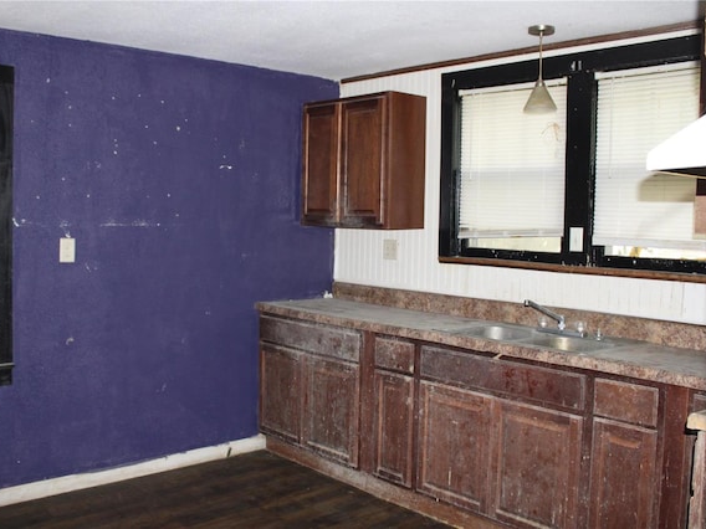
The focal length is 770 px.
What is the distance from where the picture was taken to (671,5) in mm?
3107

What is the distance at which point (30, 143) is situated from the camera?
382cm

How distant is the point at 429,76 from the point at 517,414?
2062 millimetres

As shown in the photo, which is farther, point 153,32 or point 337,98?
point 337,98

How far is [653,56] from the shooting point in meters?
3.45

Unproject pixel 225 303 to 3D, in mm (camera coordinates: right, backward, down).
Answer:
(-756, -4585, 232)

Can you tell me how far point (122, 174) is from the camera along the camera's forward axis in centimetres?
413

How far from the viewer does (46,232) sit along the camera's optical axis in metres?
3.89

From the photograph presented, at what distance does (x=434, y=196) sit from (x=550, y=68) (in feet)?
3.19

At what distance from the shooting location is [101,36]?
3.89m

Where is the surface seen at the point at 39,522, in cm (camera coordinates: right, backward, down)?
(-147, -360, 121)

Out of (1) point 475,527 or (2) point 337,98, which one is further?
(2) point 337,98

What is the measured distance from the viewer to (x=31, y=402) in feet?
12.7

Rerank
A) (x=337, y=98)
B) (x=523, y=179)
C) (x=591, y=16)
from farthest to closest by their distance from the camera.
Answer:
(x=337, y=98)
(x=523, y=179)
(x=591, y=16)

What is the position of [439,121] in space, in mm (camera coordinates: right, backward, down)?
(488, -4388, -812)

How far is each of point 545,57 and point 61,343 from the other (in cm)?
285

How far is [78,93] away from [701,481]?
3.32 meters

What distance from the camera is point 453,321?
411cm

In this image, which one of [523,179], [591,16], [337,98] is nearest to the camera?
[591,16]

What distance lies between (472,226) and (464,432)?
124 centimetres

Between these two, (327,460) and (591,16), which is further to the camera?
(327,460)

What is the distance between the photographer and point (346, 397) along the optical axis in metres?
4.13

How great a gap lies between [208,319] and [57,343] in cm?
88
